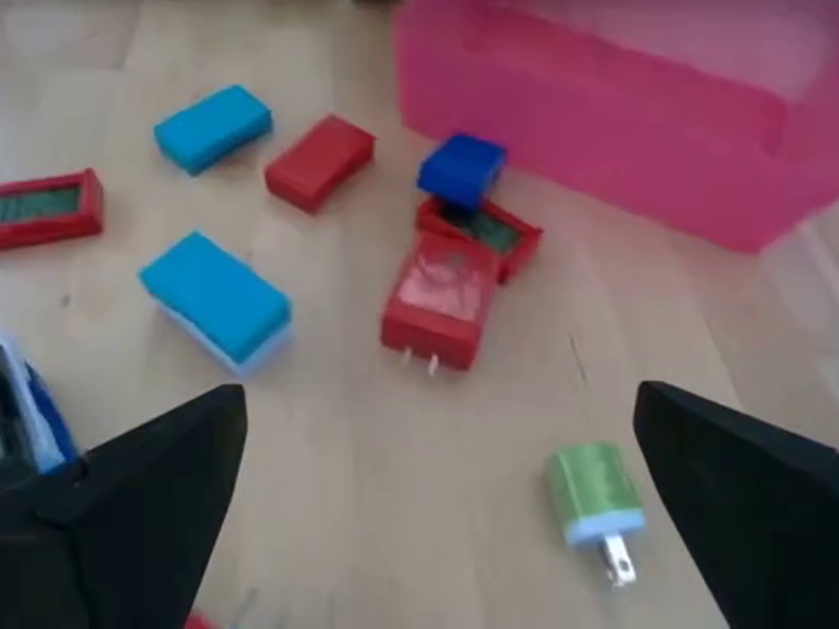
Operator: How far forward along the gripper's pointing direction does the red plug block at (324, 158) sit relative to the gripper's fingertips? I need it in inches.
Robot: 9
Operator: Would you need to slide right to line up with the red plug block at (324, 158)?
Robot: nope
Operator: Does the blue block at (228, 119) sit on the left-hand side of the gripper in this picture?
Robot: yep
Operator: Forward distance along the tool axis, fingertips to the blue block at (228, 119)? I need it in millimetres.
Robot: 257
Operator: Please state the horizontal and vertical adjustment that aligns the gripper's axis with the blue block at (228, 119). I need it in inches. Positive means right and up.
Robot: -4, 2
